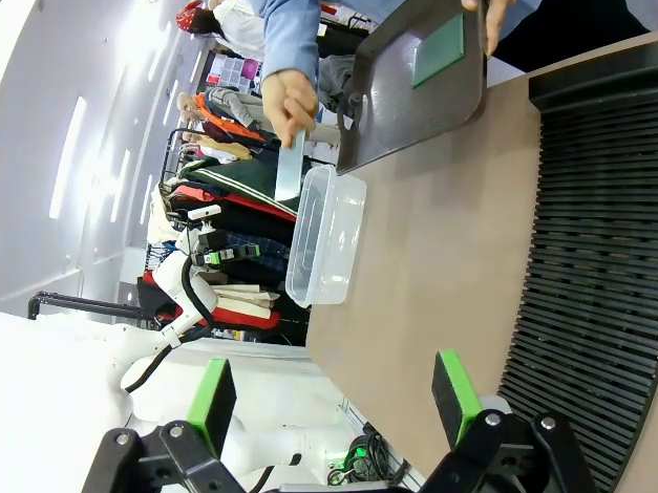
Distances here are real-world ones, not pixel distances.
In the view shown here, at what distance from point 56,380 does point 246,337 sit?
1447 millimetres

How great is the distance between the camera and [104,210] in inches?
171.41

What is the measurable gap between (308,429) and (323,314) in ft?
1.074

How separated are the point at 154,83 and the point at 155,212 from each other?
4614mm

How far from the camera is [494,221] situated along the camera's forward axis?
1.515 feet

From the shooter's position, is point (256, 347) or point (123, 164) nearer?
point (256, 347)

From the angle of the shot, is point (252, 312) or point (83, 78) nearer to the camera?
point (252, 312)

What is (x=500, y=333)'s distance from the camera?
1.374 feet

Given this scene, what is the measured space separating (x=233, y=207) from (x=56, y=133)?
189.1 centimetres

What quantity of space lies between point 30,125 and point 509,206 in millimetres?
2823

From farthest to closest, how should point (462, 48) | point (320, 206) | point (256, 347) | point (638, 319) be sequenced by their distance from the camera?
point (256, 347)
point (320, 206)
point (462, 48)
point (638, 319)

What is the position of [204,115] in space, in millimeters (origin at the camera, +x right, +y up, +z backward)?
(-1195, 1260, -3353)

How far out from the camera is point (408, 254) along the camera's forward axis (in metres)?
0.654

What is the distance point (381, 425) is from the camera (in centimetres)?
62.7

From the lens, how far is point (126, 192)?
5.473 meters

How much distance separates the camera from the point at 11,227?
1.925 metres

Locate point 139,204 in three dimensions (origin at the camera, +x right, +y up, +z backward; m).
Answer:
(-3.392, 0.775, -6.153)

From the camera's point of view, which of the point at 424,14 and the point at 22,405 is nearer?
the point at 424,14

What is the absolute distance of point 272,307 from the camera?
7.152ft

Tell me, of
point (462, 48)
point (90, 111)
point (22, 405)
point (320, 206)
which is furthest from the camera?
point (90, 111)

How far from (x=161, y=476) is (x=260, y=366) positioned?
2.119 meters

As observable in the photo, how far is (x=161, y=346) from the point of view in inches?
34.79

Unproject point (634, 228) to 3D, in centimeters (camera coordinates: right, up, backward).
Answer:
(26.8, 1.8, -25.4)
